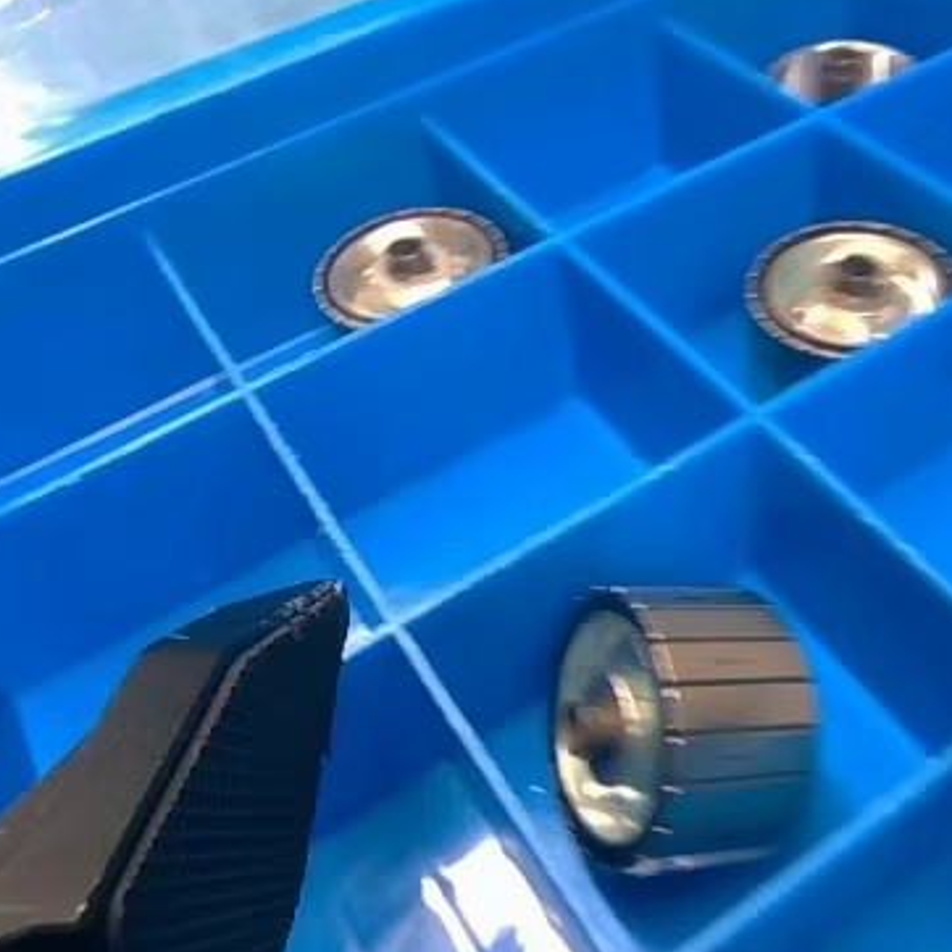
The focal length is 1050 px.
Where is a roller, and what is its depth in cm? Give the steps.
Position in the image: (685, 721)
Endpoints: (683, 590), (683, 869)
Size in pixels = 869 - 590 = 279 px
Actual size ≈ 3.3 cm
Depth = focal length * actual size / size in pixels = 1050 * 3.3 / 279 = 12.4 cm
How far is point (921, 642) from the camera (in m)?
0.13
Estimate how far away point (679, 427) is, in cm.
16.3
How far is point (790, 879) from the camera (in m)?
0.11
